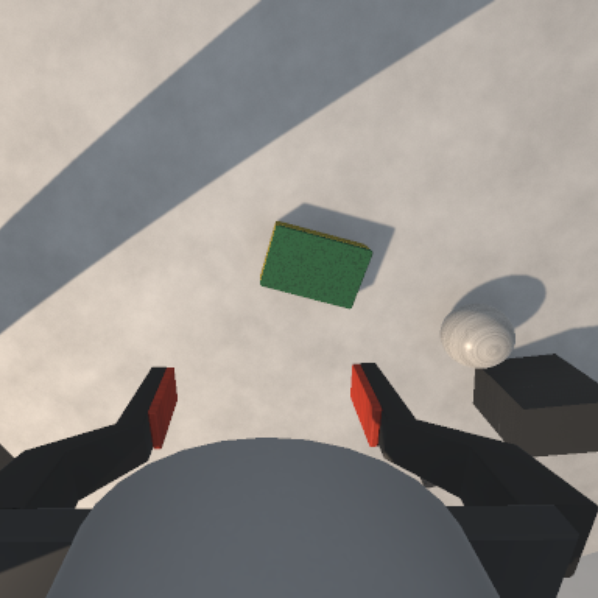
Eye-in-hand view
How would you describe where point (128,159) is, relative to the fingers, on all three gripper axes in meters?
left by 0.131 meters, up by 0.062 meters, forward by 0.302 meters

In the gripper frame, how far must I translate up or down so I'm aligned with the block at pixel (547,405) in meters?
down by 0.155 meters

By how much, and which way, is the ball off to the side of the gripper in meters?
right by 0.209 meters

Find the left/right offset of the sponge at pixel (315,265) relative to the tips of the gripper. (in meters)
right by 0.056 meters

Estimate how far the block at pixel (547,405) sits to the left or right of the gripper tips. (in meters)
right by 0.272 meters

